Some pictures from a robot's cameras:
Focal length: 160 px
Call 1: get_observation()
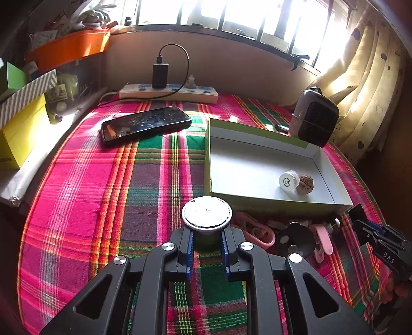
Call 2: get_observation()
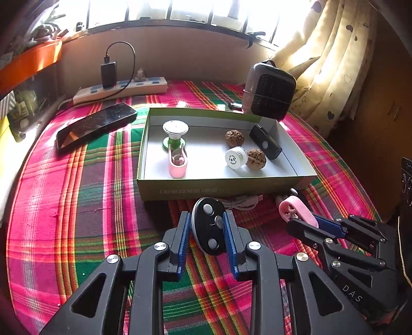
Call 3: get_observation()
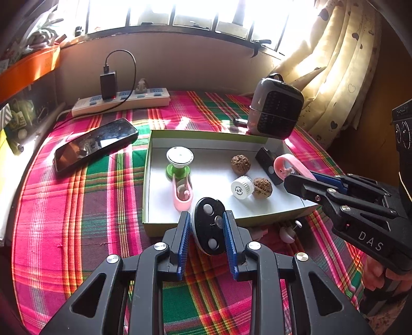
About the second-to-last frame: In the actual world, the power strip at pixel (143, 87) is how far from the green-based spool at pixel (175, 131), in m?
0.236 meters
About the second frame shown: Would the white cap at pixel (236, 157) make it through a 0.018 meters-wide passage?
no
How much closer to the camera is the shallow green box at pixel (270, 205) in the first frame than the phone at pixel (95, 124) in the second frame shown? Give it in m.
0.063 meters
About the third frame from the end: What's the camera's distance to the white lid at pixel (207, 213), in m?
0.106 meters
